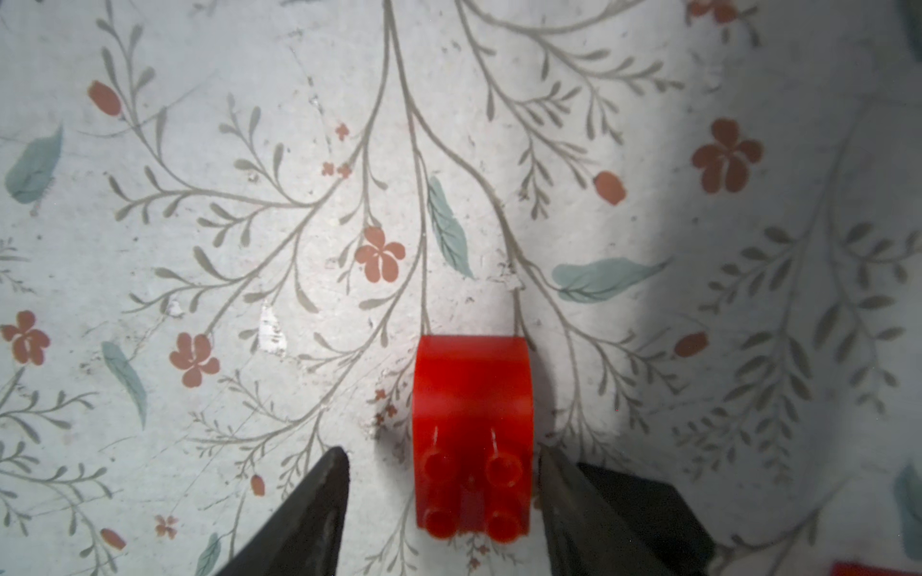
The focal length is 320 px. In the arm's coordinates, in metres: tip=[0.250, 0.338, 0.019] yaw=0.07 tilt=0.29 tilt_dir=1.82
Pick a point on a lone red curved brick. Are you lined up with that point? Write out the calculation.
Lone red curved brick: at (471, 394)
Where the gripper would land: (448, 467)
Gap right in the picture ≈ 0.006 m
Gap up in the picture ≈ 0.025 m
Picture right, in the arm's axes = (cos(yaw), sin(yaw)) = (cos(0.07), sin(0.07)) = (0.998, 0.070)
Picture up, in the arm's axes = (-sin(yaw), cos(yaw)) = (-0.070, 0.998)
Move = gap right × picture right + gap up × picture up = 0.006 × (0.998, 0.070) + 0.025 × (-0.070, 0.998) = (0.004, 0.025) m
Target = tip + move = (0.250, 0.338) + (0.004, 0.025) = (0.254, 0.363) m
Distance to move = √(0.004² + 0.025²) = 0.025 m
Lined up (within 0.02 m)? 0.025 ≥ 0.02, so no
